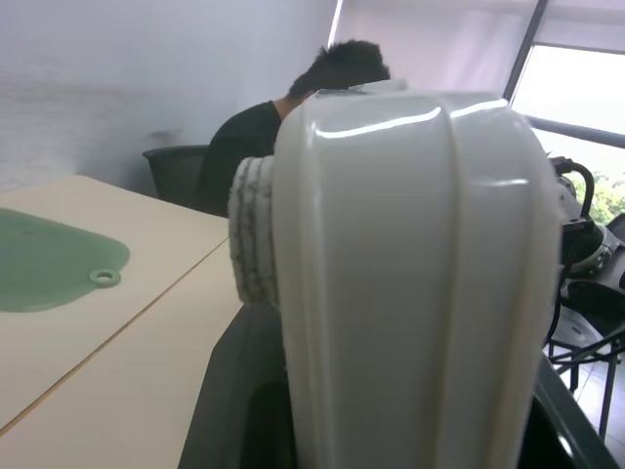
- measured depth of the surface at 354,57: 84.6 cm
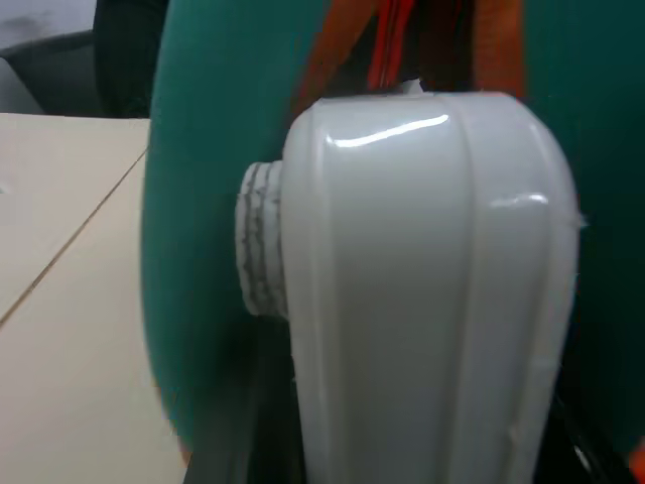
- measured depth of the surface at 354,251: 5.2 cm
